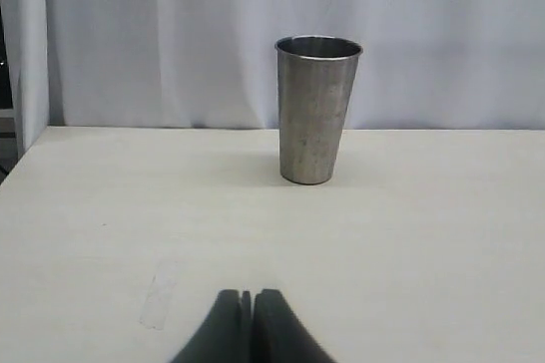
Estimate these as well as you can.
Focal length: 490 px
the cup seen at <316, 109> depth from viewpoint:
48.9 centimetres.
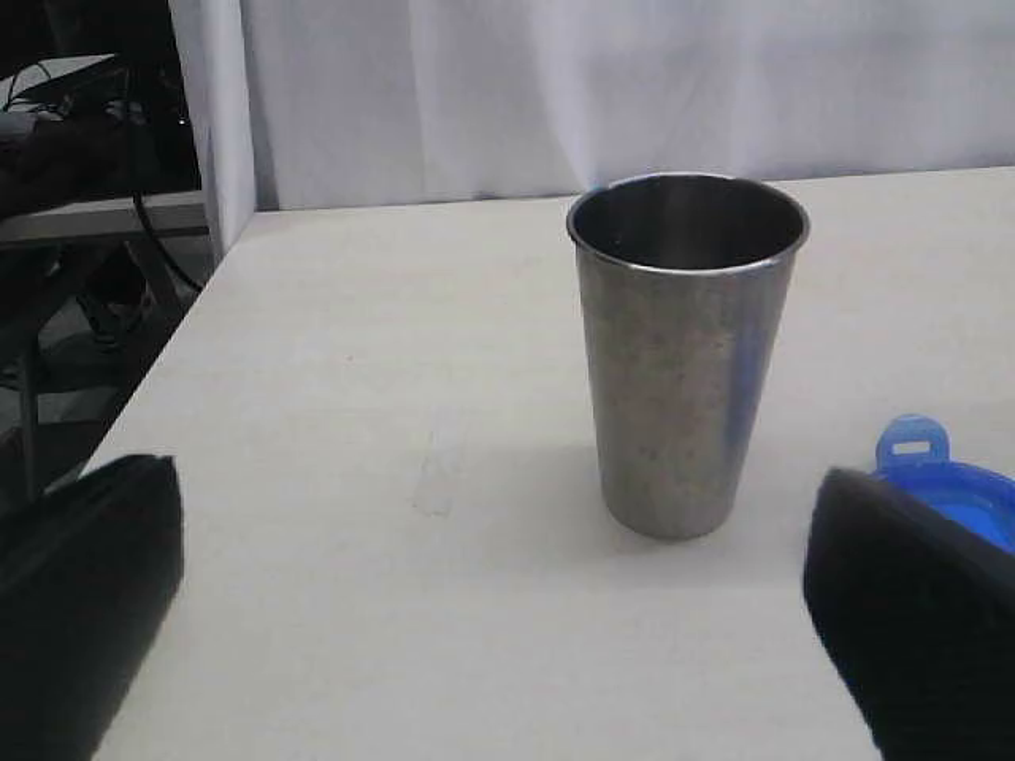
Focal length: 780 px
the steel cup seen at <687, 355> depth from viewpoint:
28.3 centimetres.
